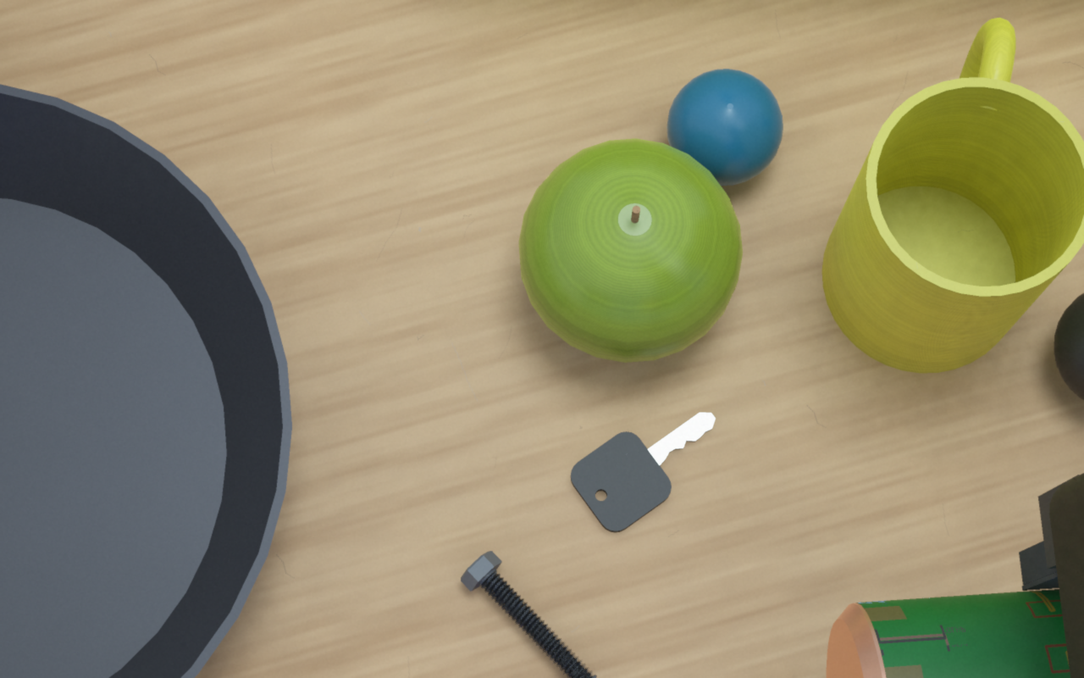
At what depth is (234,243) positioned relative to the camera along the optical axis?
25.73 inches

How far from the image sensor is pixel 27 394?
68.3 centimetres

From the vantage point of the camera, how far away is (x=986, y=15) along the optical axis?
0.722 metres

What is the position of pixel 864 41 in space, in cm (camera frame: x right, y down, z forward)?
(11.5, -10.6, 72.0)

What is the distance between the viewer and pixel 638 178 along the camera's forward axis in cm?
63.7

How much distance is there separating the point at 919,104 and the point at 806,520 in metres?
0.150

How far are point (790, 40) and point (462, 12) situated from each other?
0.387 ft

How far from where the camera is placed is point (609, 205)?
0.634 meters

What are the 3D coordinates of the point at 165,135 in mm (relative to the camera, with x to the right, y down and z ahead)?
(-133, -72, 711)

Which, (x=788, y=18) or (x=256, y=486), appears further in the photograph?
(x=788, y=18)

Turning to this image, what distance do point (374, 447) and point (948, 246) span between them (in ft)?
0.688

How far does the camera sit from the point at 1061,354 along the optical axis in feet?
2.182

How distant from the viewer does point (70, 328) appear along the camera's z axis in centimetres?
68.9

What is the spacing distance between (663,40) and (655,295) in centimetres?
12.8

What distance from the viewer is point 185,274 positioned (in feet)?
2.235

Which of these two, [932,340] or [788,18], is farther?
[788,18]
